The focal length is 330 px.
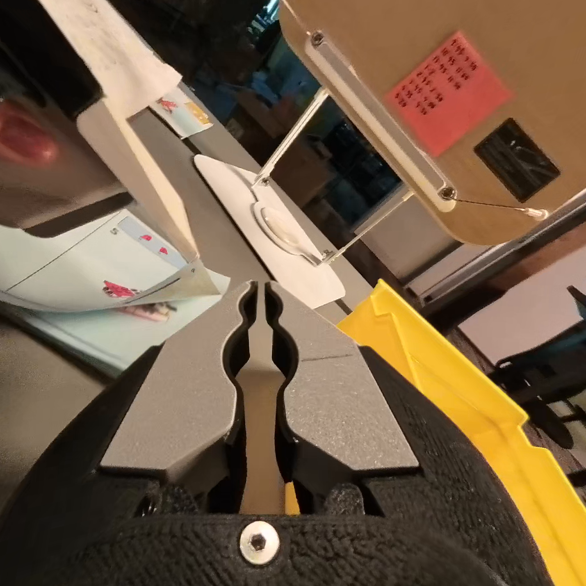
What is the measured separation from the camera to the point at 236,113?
289.1 centimetres

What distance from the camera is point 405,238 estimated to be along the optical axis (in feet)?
13.268

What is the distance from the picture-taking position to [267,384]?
0.778ft

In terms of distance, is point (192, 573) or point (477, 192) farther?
point (477, 192)

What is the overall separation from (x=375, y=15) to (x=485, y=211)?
0.702 ft

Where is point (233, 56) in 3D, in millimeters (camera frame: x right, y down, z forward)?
(-705, -2647, 3869)

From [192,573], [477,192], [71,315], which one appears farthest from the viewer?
[477,192]

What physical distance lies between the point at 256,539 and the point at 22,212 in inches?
5.08

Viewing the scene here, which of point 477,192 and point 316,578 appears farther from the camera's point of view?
point 477,192

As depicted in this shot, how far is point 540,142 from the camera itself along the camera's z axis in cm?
33.6

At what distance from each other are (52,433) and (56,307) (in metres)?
0.063

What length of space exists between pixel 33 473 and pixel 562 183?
16.79 inches

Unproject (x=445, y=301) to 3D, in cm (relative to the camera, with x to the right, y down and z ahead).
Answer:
(123.1, 8.5, 286.6)

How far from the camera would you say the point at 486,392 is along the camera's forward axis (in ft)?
0.934

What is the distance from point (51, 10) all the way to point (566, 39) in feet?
1.433

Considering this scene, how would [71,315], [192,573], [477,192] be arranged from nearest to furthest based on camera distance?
[192,573], [71,315], [477,192]

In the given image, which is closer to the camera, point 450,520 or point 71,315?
point 450,520

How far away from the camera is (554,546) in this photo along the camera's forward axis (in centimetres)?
23.8

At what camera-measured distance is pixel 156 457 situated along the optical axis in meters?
0.062

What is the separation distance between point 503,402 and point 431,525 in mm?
287

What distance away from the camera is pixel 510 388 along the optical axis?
2.317 metres

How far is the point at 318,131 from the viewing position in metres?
4.100

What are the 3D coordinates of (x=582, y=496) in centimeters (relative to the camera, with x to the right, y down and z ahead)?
(258.5, 185.8, 314.0)
